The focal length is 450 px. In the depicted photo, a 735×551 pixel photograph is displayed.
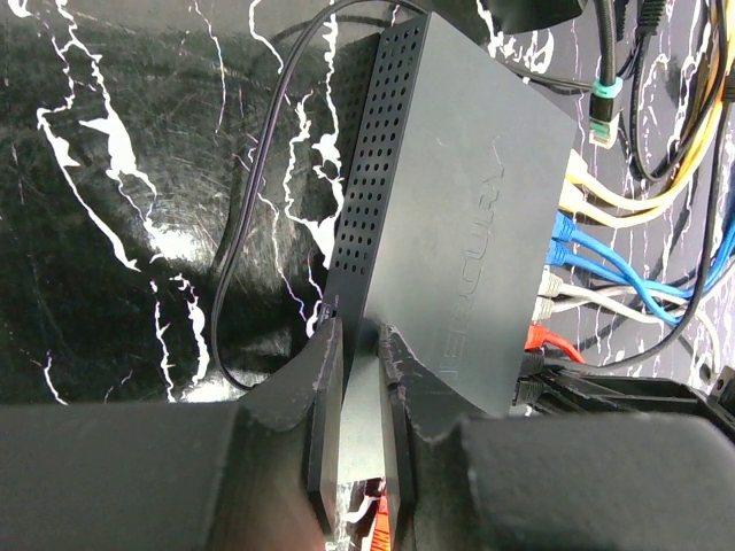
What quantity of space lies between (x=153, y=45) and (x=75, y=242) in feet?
0.183

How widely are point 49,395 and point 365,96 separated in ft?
0.440

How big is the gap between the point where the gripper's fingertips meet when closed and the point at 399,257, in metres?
0.029

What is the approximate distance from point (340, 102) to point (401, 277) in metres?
0.064

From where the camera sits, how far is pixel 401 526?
0.071 metres

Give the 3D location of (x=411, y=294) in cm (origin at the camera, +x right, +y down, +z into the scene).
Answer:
(1.5, 0.5, 15.6)

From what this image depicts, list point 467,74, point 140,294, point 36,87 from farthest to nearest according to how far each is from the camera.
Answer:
point 467,74
point 140,294
point 36,87

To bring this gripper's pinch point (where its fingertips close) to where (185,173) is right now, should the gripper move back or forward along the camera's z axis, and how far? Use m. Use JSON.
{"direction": "back", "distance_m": 0.022}

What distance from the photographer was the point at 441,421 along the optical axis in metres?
0.073

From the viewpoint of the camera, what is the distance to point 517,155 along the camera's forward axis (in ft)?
0.580

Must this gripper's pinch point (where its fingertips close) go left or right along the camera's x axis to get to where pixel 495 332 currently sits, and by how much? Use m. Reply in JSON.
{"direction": "right", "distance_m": 0.055}

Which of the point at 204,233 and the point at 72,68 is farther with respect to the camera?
the point at 204,233

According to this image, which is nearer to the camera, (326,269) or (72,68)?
(72,68)

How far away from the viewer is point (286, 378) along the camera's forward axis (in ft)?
0.313

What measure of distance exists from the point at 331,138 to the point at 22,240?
94mm

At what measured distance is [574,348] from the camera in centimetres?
29.3

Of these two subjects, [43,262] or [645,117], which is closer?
[43,262]

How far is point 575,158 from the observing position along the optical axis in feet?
0.754

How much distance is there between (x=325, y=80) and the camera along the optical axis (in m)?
0.150

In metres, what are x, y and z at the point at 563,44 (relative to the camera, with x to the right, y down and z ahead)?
(0.100, -0.121, 0.227)

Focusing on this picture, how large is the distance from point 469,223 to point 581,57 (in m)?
0.145

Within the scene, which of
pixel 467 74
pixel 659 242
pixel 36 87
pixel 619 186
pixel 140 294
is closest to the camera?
pixel 36 87

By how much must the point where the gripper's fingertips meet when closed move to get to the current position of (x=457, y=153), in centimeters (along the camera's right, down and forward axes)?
(3.3, -6.4, 0.9)

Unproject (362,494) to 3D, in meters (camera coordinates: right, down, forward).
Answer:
(-0.003, 0.094, 0.195)

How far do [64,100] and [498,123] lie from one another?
13.8 centimetres

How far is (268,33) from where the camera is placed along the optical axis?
5.31 inches

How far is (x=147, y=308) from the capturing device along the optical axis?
0.127 m
